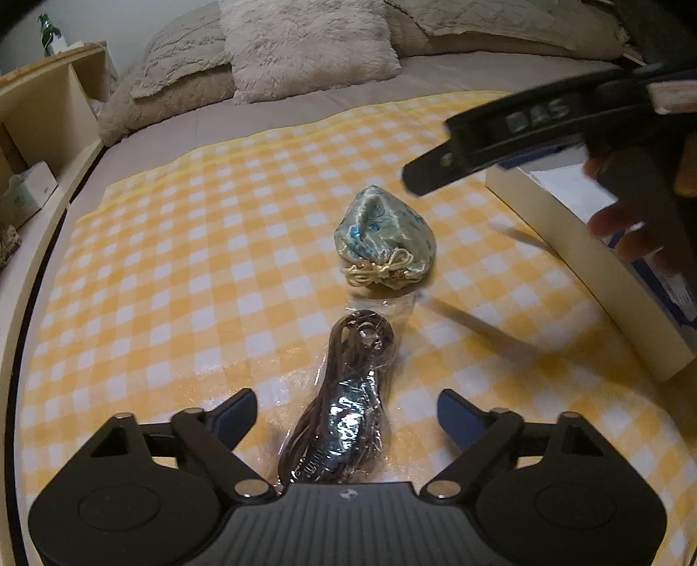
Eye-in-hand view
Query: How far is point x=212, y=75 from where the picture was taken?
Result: Somewhere near 53.1 cm.
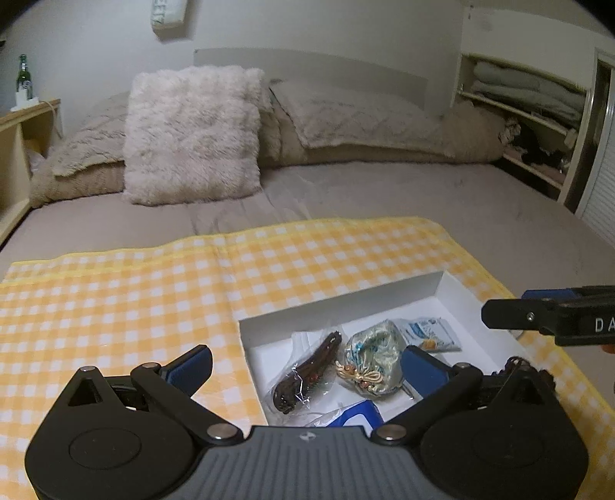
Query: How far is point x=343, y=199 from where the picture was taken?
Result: Somewhere near 67.5 cm.
